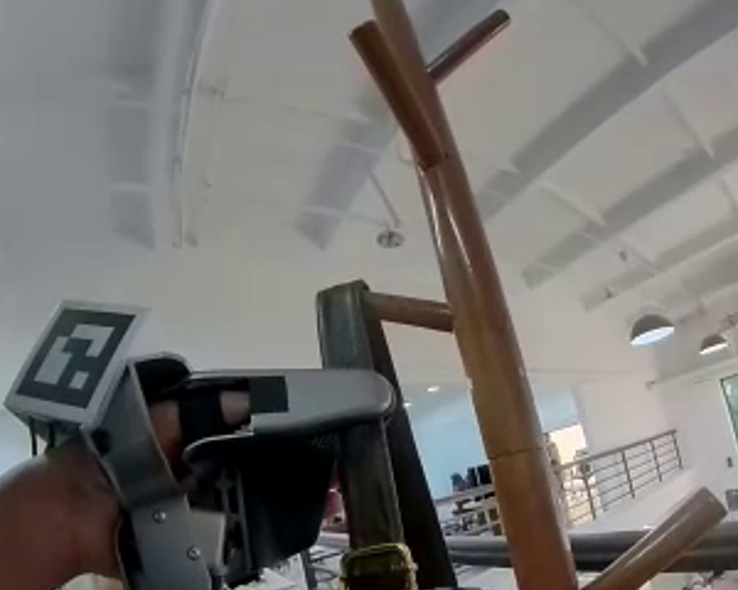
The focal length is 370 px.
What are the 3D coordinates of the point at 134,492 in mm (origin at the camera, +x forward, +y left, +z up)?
(137, 105, -75)

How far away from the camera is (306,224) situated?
3631 millimetres

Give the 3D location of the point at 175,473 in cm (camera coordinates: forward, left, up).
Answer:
(16.4, 9.8, -7.9)

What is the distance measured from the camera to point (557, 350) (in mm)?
4845

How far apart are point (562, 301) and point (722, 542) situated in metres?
5.392

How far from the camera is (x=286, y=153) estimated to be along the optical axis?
299.0cm

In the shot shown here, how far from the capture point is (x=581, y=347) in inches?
196.31

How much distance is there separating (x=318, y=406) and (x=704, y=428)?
7.832 meters

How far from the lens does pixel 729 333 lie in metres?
4.607

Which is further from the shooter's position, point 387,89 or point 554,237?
point 554,237

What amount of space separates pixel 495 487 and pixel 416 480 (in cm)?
4.4

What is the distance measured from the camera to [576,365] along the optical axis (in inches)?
190.80

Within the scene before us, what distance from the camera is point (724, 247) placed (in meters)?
3.952

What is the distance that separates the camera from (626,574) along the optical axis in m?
0.106

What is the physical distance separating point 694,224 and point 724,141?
1.370m

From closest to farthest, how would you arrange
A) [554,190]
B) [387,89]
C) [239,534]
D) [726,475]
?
[239,534] → [387,89] → [554,190] → [726,475]

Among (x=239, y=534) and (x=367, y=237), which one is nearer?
(x=239, y=534)

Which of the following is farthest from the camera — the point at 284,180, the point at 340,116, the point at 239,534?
the point at 284,180

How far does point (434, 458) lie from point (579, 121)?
4103mm

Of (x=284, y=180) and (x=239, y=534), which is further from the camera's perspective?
(x=284, y=180)

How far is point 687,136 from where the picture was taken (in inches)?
116.04

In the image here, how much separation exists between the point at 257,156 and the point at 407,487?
3.148 metres

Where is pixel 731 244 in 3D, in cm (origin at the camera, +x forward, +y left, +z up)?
(384.6, -485.7, 112.5)
